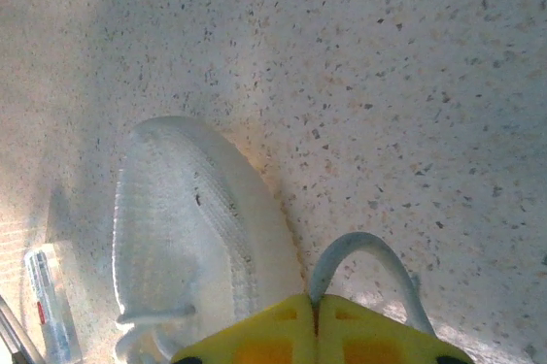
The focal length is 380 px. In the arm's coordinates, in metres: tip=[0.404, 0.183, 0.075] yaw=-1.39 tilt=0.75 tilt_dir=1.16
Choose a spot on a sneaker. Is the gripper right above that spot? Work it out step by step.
Sneaker: pixel (185, 219)
Spot straight below the gripper: (419, 256)
Offset right in the picture ≈ -0.129 m
Offset up in the picture ≈ 0.002 m
Picture right, in the arm's axes = (cos(yaw), sin(yaw)) = (cos(-1.39), sin(-1.39)) = (0.180, -0.984)
Picture up, in the arm's axes = (-sin(yaw), cos(yaw)) = (0.984, 0.180)
Move = offset right × picture right + offset up × picture up = -0.129 × (0.180, -0.984) + 0.002 × (0.984, 0.180) = (-0.021, 0.127) m
Target = tip + move = (0.404, 0.183) + (-0.021, 0.127) = (0.383, 0.310) m
Distance to move = √((-0.021)² + 0.127²) = 0.129 m
Lined up (within 0.02 m)? 0.129 ≥ 0.02, so no
